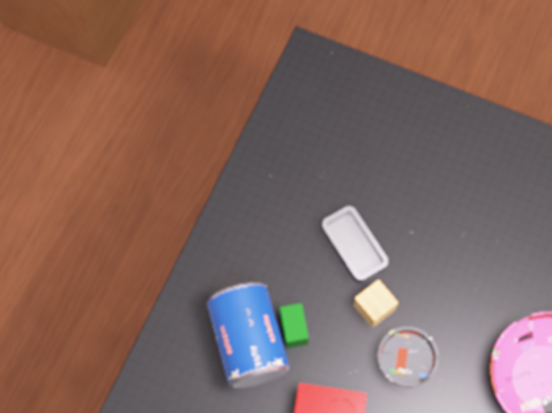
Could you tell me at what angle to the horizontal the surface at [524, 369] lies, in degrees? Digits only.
0

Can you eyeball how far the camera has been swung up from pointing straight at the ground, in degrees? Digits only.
21

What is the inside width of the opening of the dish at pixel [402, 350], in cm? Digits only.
6.7

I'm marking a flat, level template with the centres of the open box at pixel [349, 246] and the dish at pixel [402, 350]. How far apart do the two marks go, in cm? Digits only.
15.8

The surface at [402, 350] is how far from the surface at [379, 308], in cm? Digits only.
6.4

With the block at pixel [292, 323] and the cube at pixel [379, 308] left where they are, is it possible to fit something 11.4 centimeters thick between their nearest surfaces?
no

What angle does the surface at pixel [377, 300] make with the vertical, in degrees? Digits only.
90

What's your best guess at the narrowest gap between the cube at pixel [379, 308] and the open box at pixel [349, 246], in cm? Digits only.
1.4

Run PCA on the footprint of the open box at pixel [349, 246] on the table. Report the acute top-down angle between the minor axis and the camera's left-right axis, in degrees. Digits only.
27

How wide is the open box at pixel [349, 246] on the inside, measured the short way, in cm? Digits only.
3.8

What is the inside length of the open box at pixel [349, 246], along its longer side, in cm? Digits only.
8.3

